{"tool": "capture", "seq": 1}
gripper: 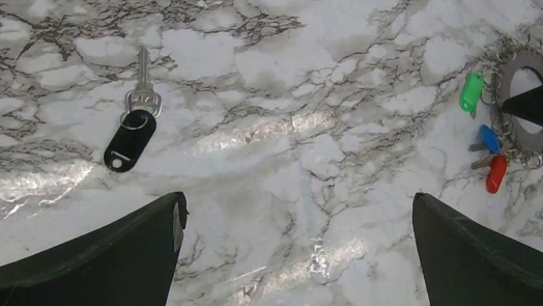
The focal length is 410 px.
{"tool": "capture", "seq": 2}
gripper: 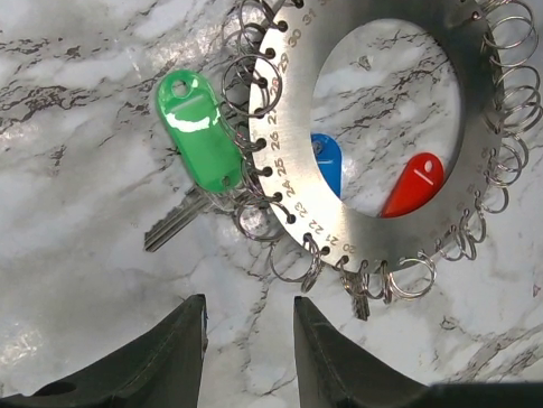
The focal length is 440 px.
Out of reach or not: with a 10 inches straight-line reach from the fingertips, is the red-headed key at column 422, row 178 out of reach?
no
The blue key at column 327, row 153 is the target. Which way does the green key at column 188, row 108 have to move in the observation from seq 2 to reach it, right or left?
right
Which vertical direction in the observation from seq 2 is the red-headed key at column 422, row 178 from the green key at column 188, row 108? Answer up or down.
down
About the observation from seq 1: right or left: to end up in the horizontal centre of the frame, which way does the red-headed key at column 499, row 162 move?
left
